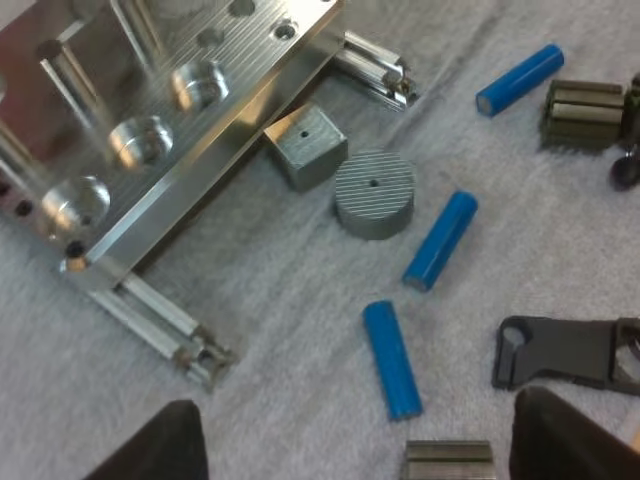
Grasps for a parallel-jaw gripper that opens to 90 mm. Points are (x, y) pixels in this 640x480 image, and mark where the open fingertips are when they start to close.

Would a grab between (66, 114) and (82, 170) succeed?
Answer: No

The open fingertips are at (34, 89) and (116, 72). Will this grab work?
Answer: Yes

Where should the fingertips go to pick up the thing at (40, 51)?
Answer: [[39, 119], [107, 53]]

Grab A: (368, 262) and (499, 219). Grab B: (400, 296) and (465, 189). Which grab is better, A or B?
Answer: B

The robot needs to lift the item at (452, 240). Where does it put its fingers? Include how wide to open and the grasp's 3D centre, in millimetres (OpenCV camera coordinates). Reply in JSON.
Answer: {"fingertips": [[416, 308], [465, 186]], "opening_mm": 89, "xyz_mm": [67, -4, 374]}

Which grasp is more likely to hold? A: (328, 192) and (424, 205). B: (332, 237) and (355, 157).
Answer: A

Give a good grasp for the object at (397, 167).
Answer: [[321, 204], [429, 196]]

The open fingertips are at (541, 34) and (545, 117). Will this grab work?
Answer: No

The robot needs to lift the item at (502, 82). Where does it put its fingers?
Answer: [[470, 114], [567, 58]]

